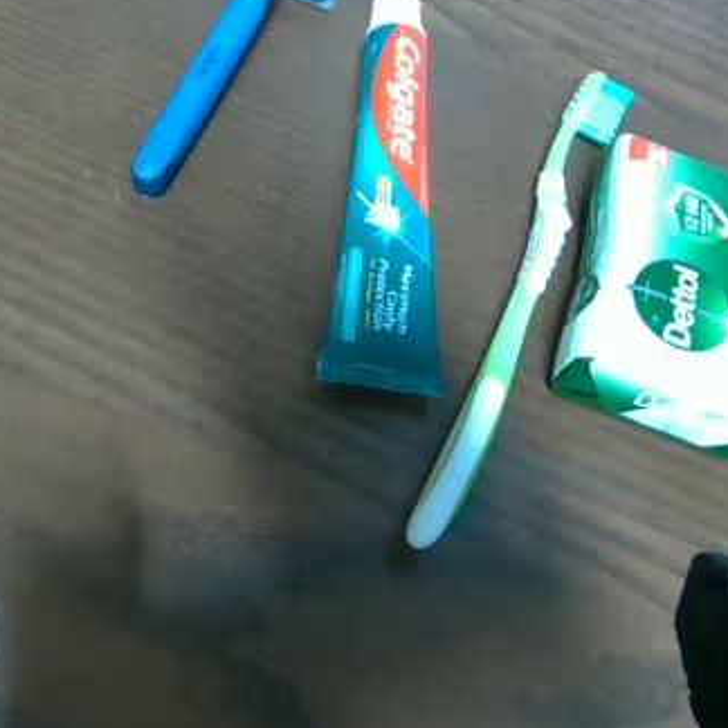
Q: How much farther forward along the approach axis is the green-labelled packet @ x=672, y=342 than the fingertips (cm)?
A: 9.7 centimeters in the pointing direction.
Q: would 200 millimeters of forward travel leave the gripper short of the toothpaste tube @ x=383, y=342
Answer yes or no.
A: No.
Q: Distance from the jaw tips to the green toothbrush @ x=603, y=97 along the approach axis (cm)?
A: Still 19.4 centimeters.
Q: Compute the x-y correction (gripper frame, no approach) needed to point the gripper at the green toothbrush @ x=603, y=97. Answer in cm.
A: It's 10.1 centimeters to the right and 3.5 centimeters up in the gripper's frame.
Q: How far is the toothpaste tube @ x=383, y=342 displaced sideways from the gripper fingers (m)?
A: 0.019 meters to the right or so.
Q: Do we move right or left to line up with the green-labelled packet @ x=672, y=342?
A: For the green-labelled packet @ x=672, y=342, it's right.
